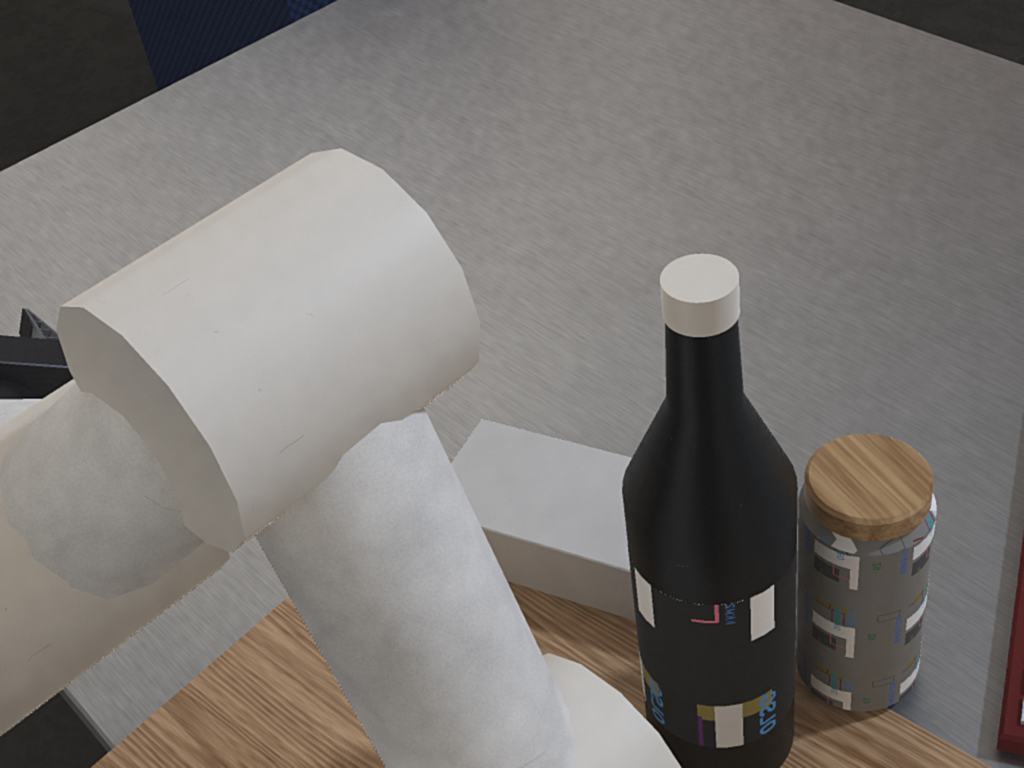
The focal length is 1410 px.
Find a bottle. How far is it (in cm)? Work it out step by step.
Position in the image: (712, 541)
Endpoints: (624, 511), (796, 511)
Size in pixels = 796 - 624 = 172 px
Actual size ≈ 7.3 cm
Depth = focal length · actual size / size in pixels = 1410 · 7.3 / 172 = 59.8 cm
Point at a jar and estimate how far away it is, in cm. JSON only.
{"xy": [863, 570], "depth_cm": 65.5}
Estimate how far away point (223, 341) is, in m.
0.432
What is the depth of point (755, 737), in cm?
68.5
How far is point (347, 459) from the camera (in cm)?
47.1
